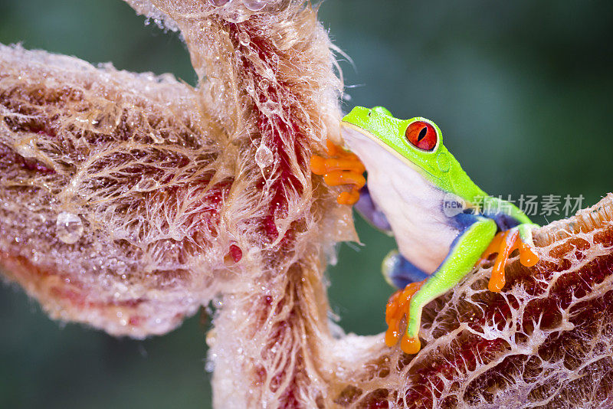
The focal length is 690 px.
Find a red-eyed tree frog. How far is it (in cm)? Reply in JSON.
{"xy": [421, 212], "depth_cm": 13.0}
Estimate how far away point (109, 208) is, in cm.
12.3
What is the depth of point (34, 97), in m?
0.12
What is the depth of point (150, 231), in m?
0.12
